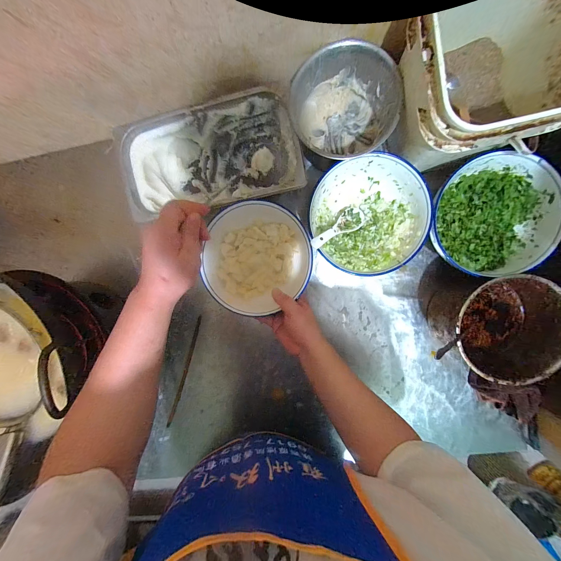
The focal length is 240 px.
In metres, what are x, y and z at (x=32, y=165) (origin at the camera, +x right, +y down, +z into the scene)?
(-0.568, -0.263, 0.550)

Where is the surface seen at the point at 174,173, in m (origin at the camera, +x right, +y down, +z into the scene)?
(-0.220, -0.221, 0.497)

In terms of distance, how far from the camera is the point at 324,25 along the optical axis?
1.147 ft

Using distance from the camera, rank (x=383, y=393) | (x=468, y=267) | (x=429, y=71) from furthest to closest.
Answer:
1. (x=383, y=393)
2. (x=468, y=267)
3. (x=429, y=71)

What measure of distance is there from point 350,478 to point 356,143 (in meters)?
0.559

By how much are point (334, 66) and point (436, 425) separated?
2.380 ft

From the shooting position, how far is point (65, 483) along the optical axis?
24.7cm

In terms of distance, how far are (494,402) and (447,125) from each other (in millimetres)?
534

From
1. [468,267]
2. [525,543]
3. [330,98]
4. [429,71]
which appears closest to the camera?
[525,543]

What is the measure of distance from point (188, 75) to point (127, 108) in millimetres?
136

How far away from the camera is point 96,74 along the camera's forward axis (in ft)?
1.197

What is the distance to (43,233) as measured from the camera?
56.4 centimetres

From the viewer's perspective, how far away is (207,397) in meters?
0.567

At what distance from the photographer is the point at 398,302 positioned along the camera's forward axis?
19.87 inches

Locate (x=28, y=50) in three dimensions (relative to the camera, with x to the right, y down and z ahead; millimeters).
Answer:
(-331, -302, 315)

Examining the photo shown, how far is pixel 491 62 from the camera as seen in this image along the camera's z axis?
1.305ft

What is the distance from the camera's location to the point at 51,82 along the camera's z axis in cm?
36.5

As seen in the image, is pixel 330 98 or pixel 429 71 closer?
pixel 429 71

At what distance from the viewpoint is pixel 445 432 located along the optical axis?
51.4 cm

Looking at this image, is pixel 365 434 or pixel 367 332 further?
pixel 367 332

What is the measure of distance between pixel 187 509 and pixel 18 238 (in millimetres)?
692

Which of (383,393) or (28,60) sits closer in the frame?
(28,60)

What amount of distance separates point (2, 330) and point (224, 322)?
1.234ft
